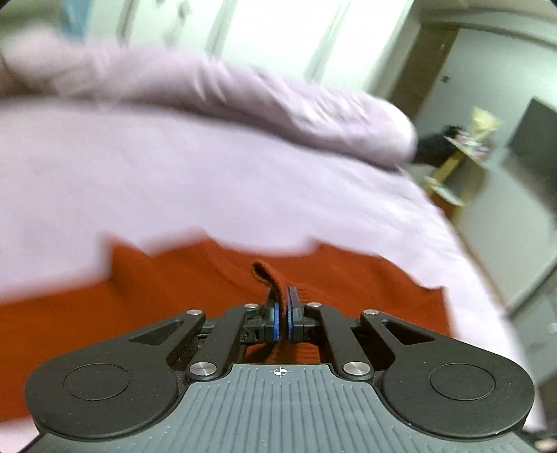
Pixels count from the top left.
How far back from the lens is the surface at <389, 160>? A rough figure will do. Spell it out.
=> eighty-one centimetres
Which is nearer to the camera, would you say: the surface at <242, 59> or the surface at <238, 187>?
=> the surface at <238, 187>
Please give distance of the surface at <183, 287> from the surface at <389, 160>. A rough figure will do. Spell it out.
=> seventy-nine centimetres
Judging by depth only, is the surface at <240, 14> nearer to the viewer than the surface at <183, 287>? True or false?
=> false
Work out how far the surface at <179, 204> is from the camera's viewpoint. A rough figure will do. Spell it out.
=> thirty-eight centimetres
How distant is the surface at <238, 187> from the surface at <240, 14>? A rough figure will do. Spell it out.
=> one hundred seventy-eight centimetres
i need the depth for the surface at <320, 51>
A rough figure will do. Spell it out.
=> one hundred sixty-two centimetres
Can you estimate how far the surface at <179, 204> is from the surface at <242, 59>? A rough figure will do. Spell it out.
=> one hundred seventy-seven centimetres
